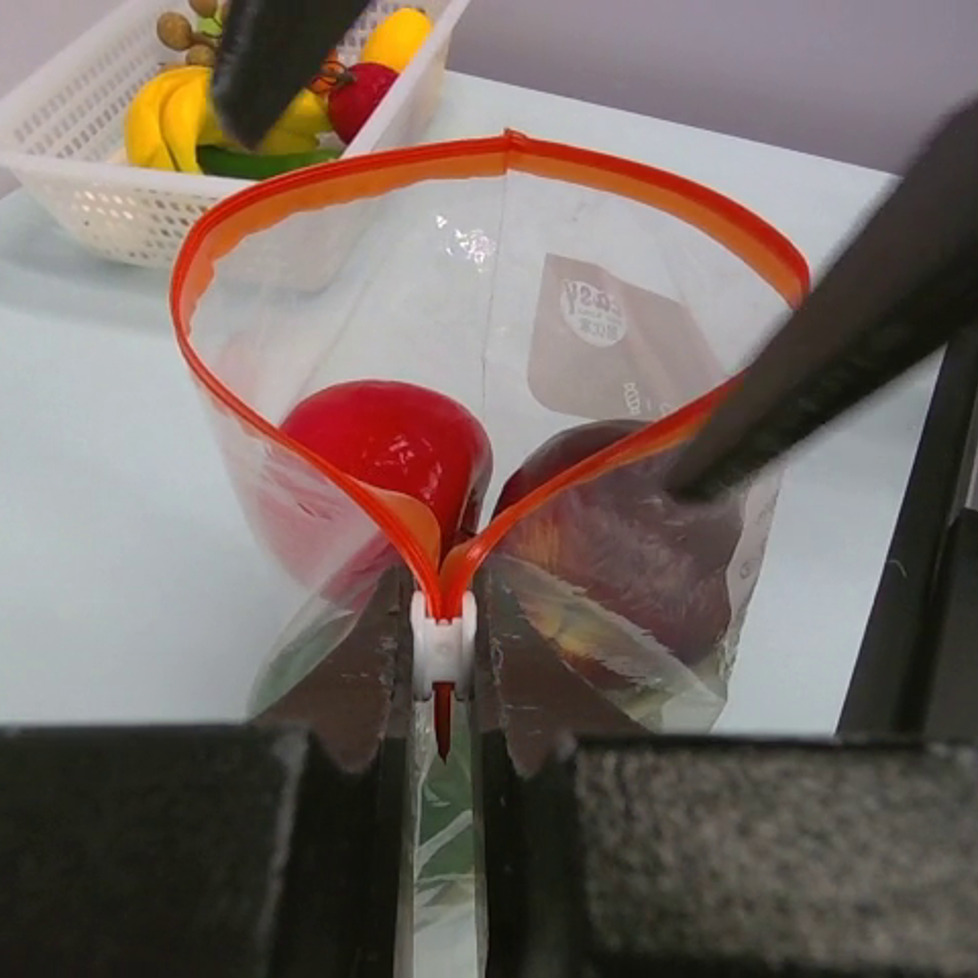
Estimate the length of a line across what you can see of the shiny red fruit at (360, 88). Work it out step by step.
Actual size ≈ 5.4 cm
Edge pixels: (335, 125), (377, 66)
Size in pixels = √((377 − 335)² + (125 − 66)²) = 72 px
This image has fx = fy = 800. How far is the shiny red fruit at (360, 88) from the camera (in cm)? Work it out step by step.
Depth = focal length × actual size / size in pixels = 800 × 5.4 / 72 = 60.0 cm
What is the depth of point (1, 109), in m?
0.526
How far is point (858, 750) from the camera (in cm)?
3.4
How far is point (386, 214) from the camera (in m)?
0.248
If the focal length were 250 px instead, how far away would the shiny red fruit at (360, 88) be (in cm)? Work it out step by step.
Depth = focal length × actual size / size in pixels = 250 × 5.4 / 72 = 18.8 cm
